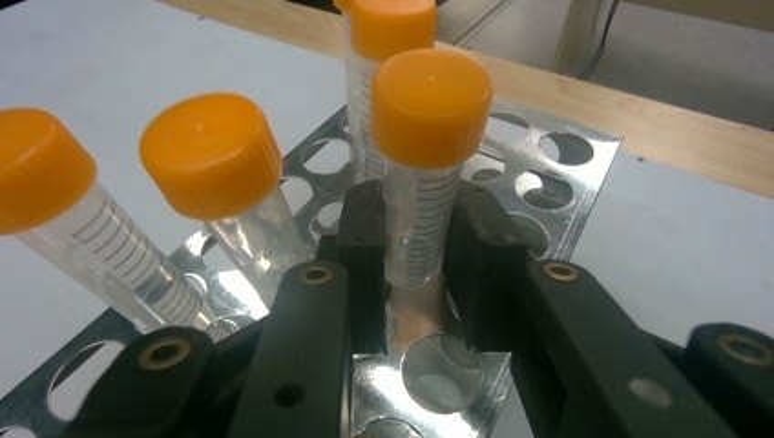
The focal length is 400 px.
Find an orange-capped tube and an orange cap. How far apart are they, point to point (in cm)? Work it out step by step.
Orange-capped tube: pixel (431, 83), depth ≈ 5.8 cm
Orange cap: pixel (210, 156), depth ≈ 5.9 cm
Difference across the image ≈ 3.5 cm
Depth difference = 5.9 - 5.8 = 0.1 cm
Distance = √(difference across the image² + depth difference²) = √(3.5² + 0.1²) = 3.5 cm
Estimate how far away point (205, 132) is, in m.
0.062
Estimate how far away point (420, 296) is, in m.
0.093
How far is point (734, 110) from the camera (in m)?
1.369
